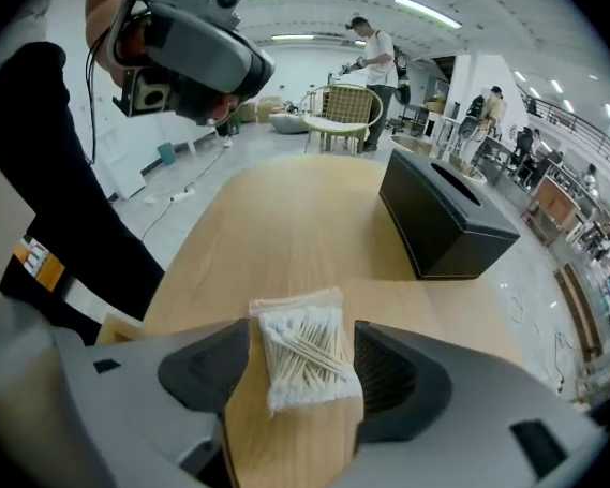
The spot at (x=406, y=268) is at a depth of 198 millimetres.
The depth of the spot at (x=391, y=236) is 237 millimetres.
The range from the camera to the spot at (x=164, y=296) is 155 millimetres.
